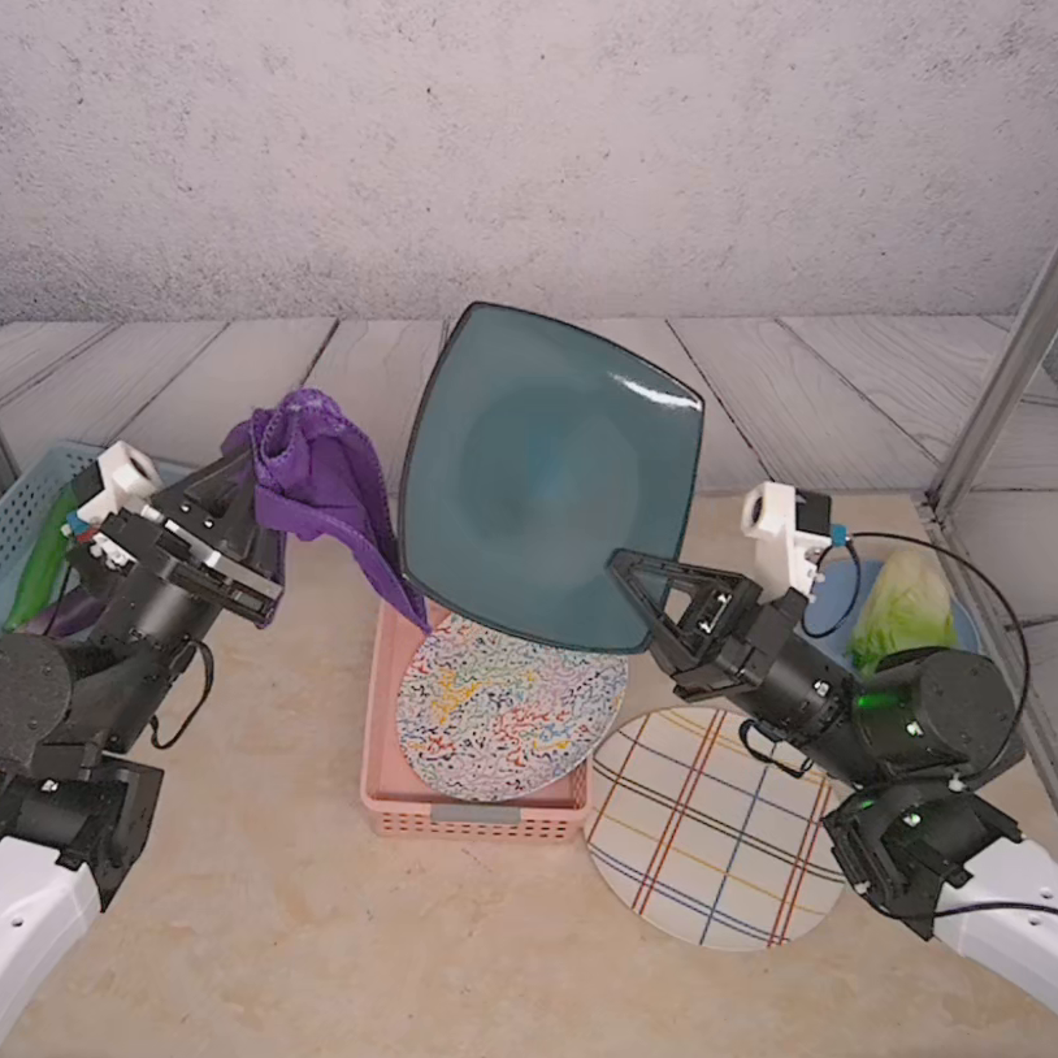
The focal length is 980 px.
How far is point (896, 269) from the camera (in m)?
1.03
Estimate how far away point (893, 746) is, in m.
0.53
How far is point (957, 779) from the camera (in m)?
0.51
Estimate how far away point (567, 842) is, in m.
0.93
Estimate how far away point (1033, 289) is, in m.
1.05
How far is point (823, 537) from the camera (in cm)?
60.3
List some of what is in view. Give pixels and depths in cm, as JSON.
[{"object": "pink perforated plastic basket", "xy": [397, 805], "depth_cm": 88.9}]
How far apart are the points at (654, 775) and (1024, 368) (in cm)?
62.4
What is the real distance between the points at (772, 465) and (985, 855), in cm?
77.3
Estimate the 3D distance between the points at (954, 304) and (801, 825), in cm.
58.9
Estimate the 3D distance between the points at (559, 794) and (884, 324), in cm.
64.2
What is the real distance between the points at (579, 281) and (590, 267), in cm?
2.3
